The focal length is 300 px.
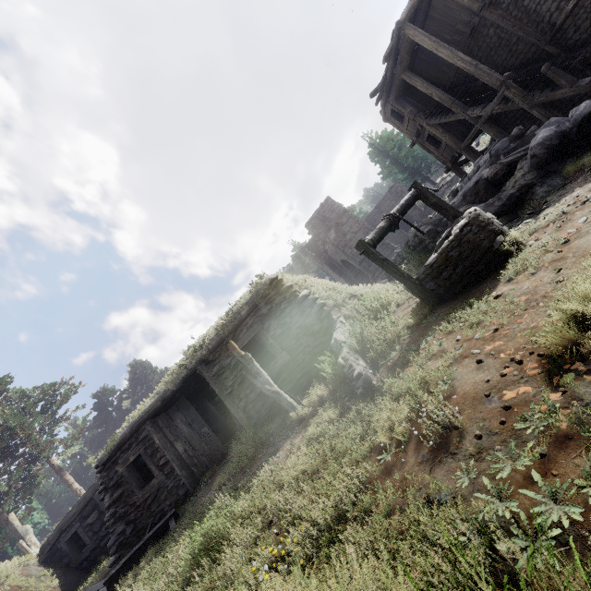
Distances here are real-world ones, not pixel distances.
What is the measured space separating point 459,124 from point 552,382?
19.3 metres

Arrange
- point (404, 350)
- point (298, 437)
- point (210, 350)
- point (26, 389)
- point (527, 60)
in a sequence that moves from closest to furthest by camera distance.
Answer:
point (404, 350) < point (298, 437) < point (210, 350) < point (527, 60) < point (26, 389)

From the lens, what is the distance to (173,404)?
933 cm

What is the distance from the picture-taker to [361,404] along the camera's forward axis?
4254 millimetres

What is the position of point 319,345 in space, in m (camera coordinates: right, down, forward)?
(0.64, 1.32, 7.77)

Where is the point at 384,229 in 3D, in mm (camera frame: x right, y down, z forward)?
(1773, -1314, 5879)

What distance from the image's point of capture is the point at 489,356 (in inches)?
125

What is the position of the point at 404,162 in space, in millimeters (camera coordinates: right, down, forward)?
(12868, -15583, 34750)

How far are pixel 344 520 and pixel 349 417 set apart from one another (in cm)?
161

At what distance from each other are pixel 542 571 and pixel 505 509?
314 millimetres

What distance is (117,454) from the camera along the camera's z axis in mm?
9398

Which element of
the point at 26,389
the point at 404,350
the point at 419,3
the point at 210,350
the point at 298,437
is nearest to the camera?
the point at 404,350

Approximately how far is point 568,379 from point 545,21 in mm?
16381

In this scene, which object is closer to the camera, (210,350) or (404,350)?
(404,350)

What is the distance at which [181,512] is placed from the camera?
7.69m

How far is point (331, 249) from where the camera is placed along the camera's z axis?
2697 cm

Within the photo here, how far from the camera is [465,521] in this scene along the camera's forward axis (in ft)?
6.68

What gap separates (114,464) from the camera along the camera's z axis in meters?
9.41

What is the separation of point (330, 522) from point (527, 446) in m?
1.91

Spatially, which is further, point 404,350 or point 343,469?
point 404,350

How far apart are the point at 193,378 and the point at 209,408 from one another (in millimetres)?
2974

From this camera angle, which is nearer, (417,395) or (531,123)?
(417,395)

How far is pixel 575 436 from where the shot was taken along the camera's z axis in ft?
6.34
